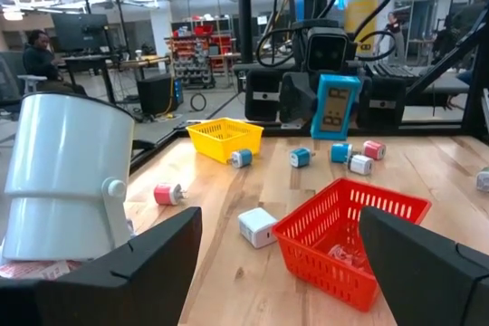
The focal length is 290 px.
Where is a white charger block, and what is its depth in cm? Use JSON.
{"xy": [256, 220], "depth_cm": 36.4}
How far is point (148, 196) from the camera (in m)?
0.496
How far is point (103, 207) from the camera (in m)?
0.284
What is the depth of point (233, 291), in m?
0.299
